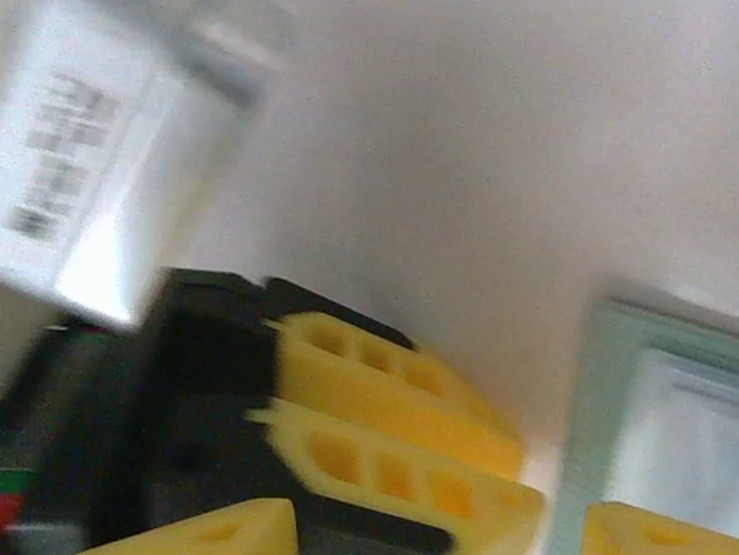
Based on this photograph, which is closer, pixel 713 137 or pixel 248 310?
pixel 713 137

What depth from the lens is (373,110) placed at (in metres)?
0.153

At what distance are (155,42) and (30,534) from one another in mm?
61

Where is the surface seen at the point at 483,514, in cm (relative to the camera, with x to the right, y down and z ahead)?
(2.1, 4.3, 11.6)

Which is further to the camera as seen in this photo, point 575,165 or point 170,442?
point 575,165

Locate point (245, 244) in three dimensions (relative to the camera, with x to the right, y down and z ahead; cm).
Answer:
(-3.8, -1.0, 20.6)

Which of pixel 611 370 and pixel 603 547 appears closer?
pixel 603 547

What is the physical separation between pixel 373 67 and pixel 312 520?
99 millimetres

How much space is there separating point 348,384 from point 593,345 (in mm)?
52

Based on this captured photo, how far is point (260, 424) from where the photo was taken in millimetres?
109

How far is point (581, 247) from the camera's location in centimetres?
12.8

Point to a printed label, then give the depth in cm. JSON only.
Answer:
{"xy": [82, 160], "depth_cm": 8.0}

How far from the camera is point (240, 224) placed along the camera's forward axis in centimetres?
20.4

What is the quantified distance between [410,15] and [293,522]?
0.334ft

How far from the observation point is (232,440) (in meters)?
0.104

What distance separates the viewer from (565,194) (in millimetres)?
127

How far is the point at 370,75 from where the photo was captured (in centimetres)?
15.0

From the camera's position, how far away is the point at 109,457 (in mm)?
94
